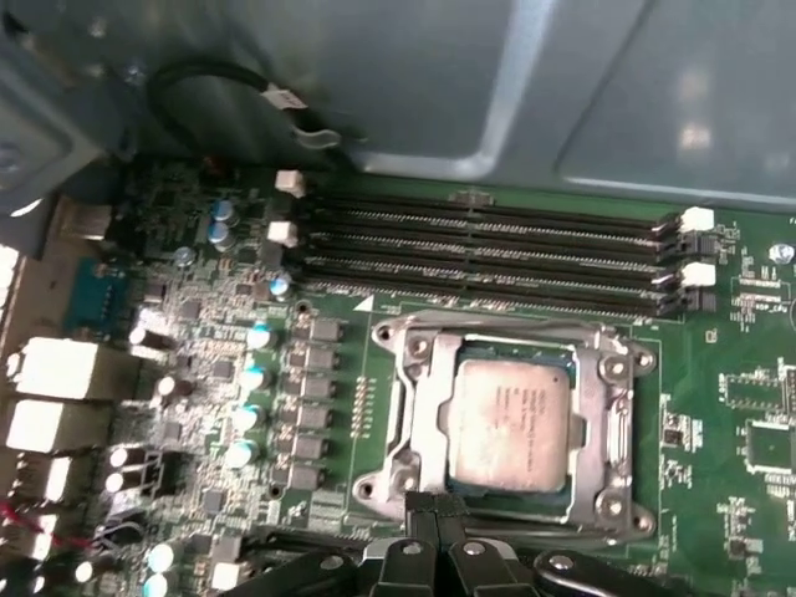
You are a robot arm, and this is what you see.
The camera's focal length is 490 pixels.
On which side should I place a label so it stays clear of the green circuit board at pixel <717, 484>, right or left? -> left
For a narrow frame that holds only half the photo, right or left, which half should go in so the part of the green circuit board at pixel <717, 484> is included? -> right
